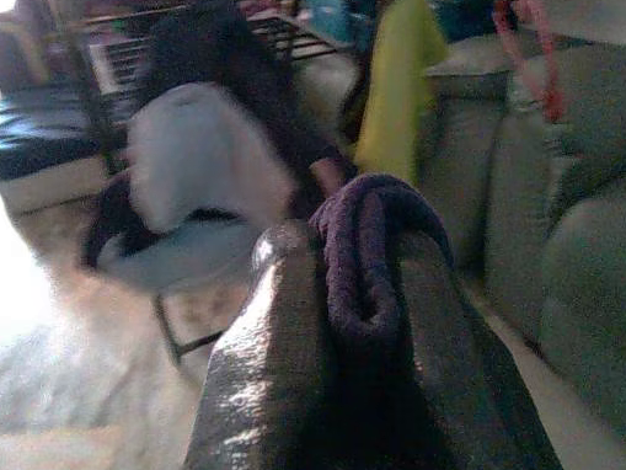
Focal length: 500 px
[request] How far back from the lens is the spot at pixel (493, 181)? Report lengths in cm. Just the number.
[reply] 95.9
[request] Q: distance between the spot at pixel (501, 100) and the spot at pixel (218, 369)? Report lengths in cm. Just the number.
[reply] 92.8
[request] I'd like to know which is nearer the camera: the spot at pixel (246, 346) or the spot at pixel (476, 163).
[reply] spot at pixel (246, 346)
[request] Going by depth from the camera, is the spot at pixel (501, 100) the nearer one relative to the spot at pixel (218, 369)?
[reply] no
